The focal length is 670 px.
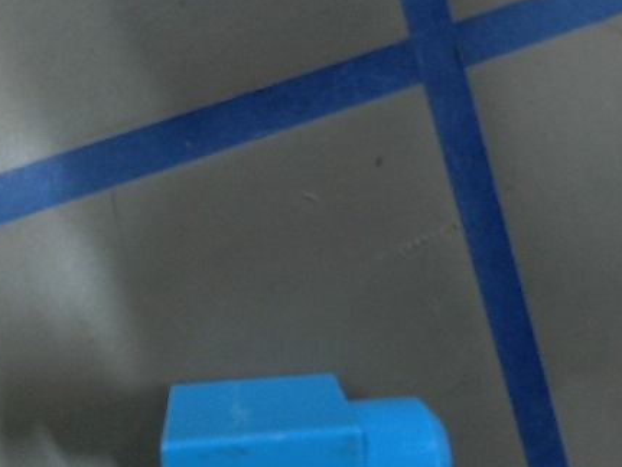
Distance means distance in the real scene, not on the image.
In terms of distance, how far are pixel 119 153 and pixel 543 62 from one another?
9.6 cm

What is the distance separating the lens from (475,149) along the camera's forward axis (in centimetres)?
15.3

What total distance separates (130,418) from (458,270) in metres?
0.083

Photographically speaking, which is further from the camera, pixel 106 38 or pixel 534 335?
pixel 534 335

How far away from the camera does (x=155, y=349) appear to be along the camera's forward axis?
0.488 feet

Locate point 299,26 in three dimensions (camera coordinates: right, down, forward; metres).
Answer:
(-0.002, -0.044, 0.142)

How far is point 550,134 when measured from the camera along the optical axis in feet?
0.504

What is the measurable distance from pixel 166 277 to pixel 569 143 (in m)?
0.097

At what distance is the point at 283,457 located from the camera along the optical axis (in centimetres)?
12.4

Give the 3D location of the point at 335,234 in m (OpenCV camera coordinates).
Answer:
(0.006, 0.000, 0.150)

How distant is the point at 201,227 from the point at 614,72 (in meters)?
0.100

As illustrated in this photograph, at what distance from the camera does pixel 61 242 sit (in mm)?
143

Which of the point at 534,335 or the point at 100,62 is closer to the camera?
the point at 100,62

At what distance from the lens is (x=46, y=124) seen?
0.139 m

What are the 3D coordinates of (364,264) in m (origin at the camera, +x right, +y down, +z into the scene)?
(0.012, 0.007, 0.152)

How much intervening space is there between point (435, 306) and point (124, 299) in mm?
71

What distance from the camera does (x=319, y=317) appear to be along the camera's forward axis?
15.3 centimetres

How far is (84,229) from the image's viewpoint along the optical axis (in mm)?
143

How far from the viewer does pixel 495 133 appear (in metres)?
0.151

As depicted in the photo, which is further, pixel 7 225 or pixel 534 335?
pixel 534 335
